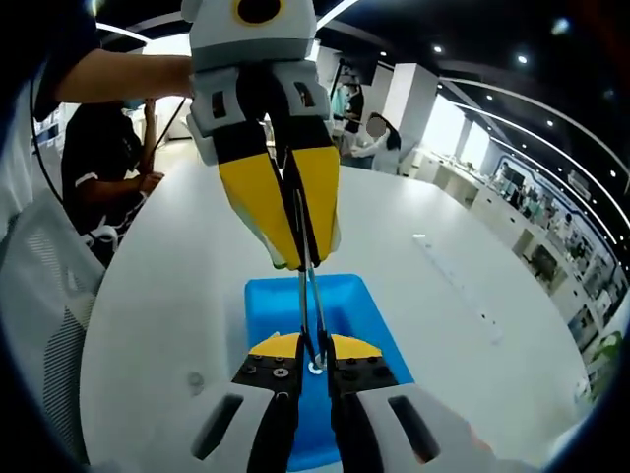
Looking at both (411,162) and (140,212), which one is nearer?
(140,212)

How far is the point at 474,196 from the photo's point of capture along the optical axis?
7.568 ft

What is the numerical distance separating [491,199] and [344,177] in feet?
7.401

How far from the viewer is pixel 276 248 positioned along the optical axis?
73mm

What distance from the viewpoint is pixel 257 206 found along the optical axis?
72 mm

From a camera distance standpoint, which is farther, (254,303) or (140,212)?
(140,212)

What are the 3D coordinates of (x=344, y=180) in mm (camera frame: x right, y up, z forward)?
(83, 186, 619)

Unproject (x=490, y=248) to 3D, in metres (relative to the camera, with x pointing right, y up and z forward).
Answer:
(0.580, -0.024, 0.518)

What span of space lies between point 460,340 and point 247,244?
1.150ft

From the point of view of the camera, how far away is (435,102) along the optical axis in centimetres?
323.2

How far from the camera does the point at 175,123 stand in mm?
2882

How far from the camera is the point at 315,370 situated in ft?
0.561

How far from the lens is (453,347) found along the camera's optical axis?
8.51 inches

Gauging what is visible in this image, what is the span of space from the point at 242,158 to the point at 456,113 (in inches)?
224.29

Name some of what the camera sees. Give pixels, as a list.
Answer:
- tweezers (307,306)

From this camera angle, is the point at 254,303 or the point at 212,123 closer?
the point at 212,123

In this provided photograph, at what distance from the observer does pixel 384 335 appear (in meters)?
0.171

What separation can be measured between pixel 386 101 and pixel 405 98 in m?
0.506
